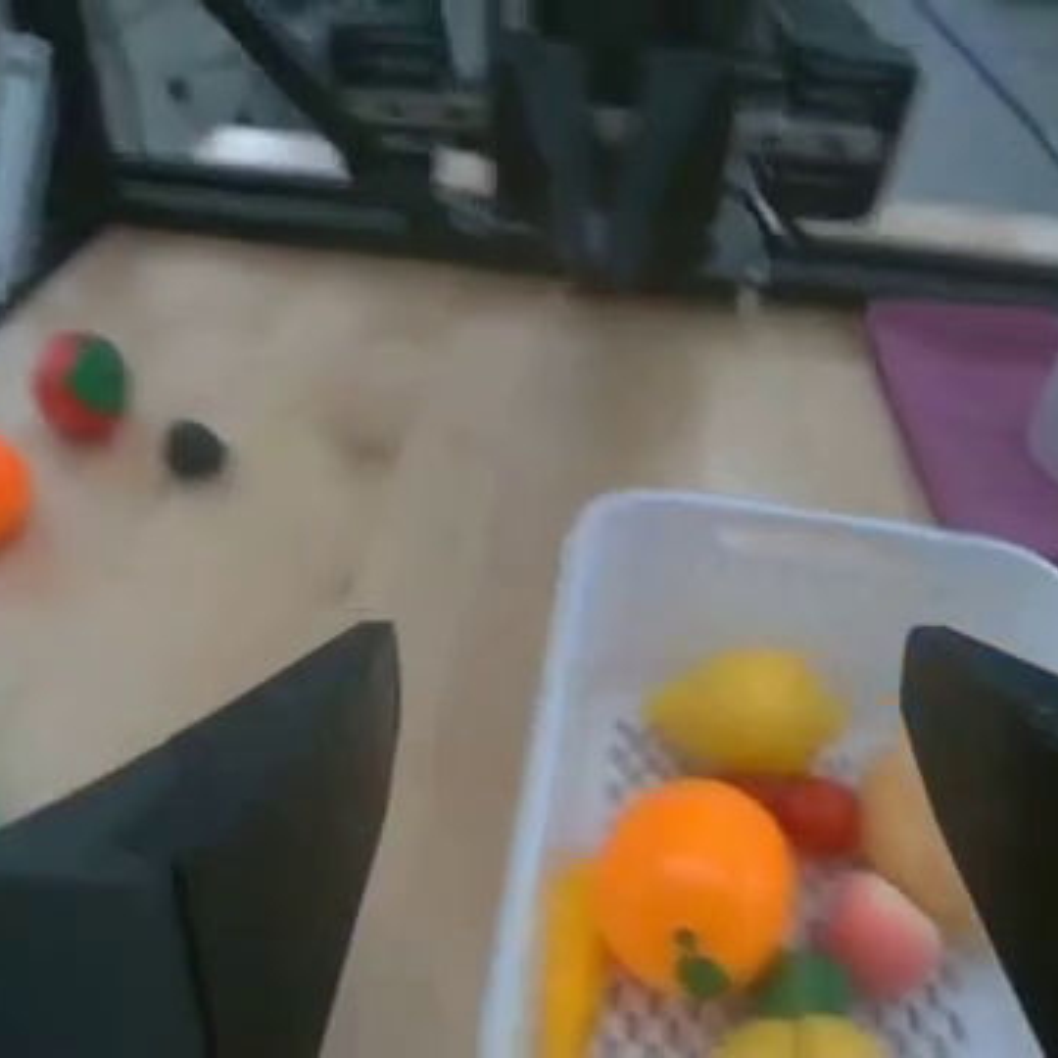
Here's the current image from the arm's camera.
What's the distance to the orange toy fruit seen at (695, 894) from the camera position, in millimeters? Roughly 241 millimeters.
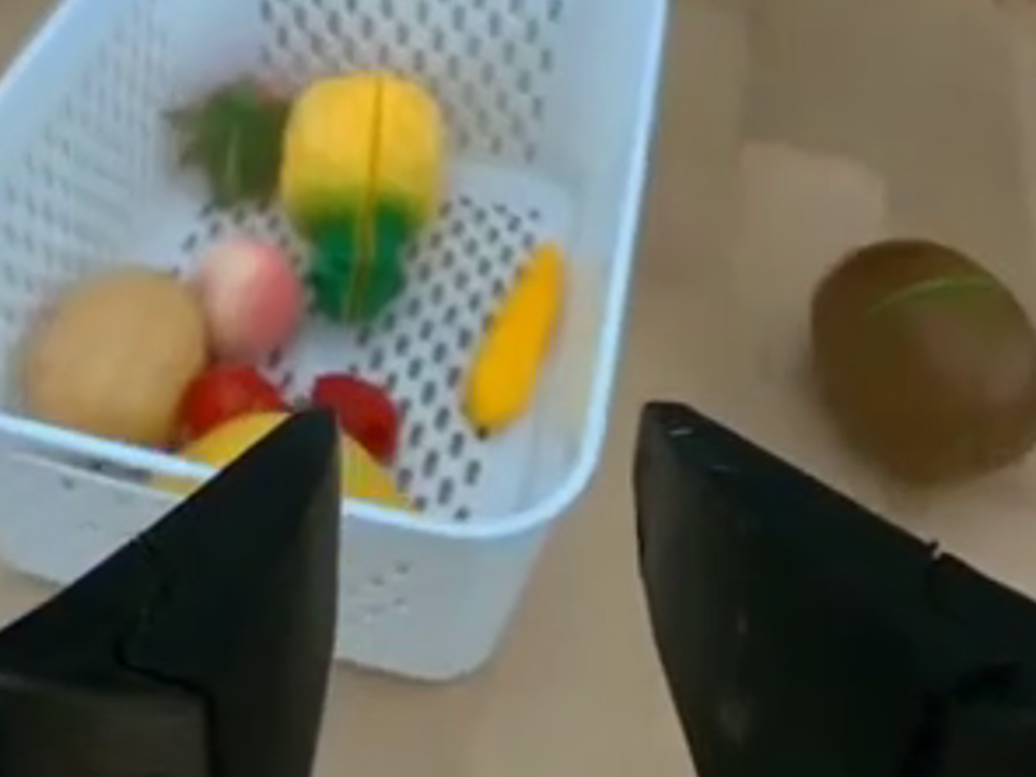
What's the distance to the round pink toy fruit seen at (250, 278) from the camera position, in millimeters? Roughly 295 millimeters.
